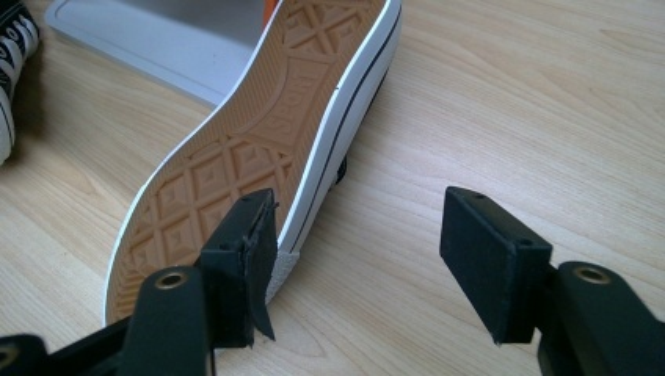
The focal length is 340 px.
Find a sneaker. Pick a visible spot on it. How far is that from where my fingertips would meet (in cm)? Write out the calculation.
Where the fingertips would meet: pixel (358, 207), depth ≈ 11.2 cm
Sneaker: pixel (270, 141), depth ≈ 16.7 cm
Ahead = object depth - fingertip depth = 16.7 - 11.2 = 5.5 cm
Right of the fingertips ≈ -3.9 cm
Down from the fingertips ≈ -2.9 cm
Total distance = sqrt(ahead^2 + right^2 + down^2) = sqrt(5.5^2 + (-3.9)^2 + (-2.9)^2) = 7.3 cm
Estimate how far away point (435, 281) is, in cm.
19.2
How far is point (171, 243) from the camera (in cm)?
16.9
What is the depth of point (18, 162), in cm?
26.0
